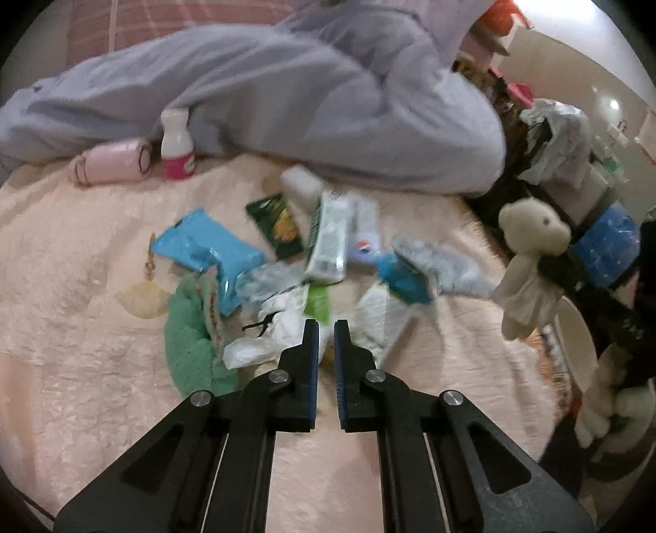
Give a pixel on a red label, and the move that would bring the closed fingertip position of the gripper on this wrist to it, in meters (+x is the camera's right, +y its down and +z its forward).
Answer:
[178,168], offset (-0.203, -0.171, 0.157)

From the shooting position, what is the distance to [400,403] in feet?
0.220

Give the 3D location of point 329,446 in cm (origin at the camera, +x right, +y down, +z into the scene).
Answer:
(0.4, 14.5, 16.6)

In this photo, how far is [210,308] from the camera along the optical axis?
18.1cm

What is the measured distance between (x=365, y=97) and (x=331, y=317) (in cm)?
27.0

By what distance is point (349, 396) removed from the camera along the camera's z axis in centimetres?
7.5

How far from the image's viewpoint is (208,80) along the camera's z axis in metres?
0.233

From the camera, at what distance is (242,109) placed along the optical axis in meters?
0.272

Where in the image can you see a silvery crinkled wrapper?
(434, 262)

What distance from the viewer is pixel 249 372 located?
169 millimetres

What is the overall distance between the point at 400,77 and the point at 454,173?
0.163 metres

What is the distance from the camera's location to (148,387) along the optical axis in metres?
0.156

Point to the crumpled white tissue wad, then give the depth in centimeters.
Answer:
[270,331], 17.3 centimeters

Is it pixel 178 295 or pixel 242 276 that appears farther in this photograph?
pixel 242 276

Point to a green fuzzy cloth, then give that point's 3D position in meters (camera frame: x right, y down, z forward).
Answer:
[188,344], at (-0.099, 0.057, 0.159)

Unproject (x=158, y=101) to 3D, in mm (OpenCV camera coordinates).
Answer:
(-235, -234, 239)

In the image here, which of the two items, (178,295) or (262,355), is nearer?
(262,355)

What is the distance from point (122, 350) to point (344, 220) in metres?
0.260

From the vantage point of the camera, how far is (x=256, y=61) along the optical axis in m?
0.233

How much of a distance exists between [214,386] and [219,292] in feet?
0.290

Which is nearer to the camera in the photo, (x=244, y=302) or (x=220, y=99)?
(x=244, y=302)

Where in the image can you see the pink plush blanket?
[82, 368]

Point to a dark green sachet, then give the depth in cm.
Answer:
(279, 225), 27.8 cm
